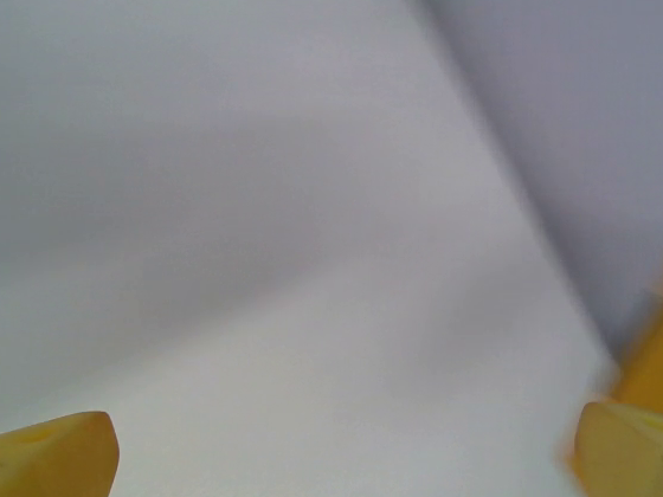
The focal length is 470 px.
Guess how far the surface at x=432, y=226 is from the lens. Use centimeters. It's 49cm away.
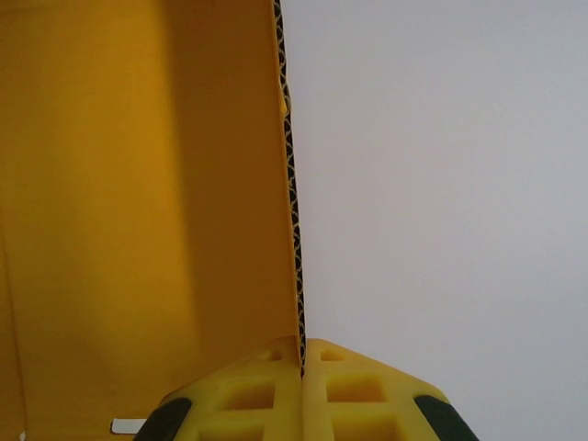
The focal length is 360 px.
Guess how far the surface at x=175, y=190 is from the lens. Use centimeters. It's 12cm away.
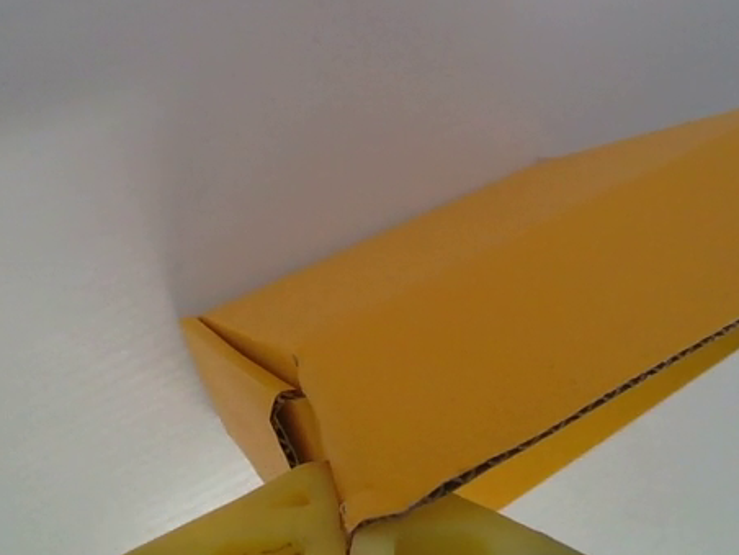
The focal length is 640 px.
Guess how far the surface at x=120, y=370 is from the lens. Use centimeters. It's 20cm away.
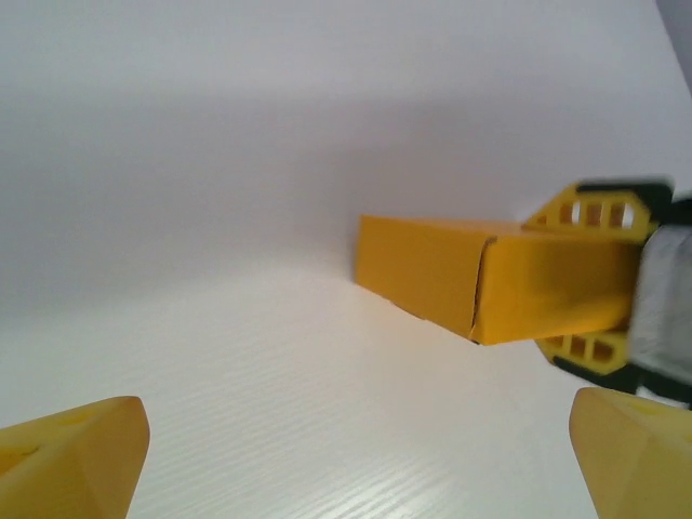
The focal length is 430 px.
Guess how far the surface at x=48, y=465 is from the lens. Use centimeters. It's 7cm away.
